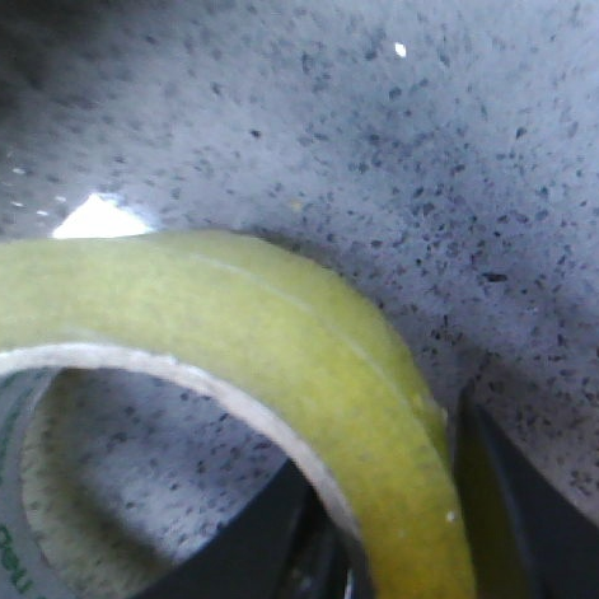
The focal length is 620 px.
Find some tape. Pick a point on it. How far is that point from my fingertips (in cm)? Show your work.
Where the fingertips would meet: at (404, 462), depth: about 11.7 cm
Tape: at (221, 314), depth: about 8.1 cm
Forward = object depth - fingertip depth = 8.1 - 11.7 = -3.6 cm
Right of the fingertips: about -2.5 cm
Down from the fingertips: about -2.9 cm
Straight-line distance = sqrt(forward^2 + right^2 + down^2) = sqrt((-3.6)^2 + (-2.5)^2 + (-2.9)^2) = 5.3 cm
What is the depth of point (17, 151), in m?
0.146
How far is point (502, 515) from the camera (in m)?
0.079
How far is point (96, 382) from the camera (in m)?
0.153
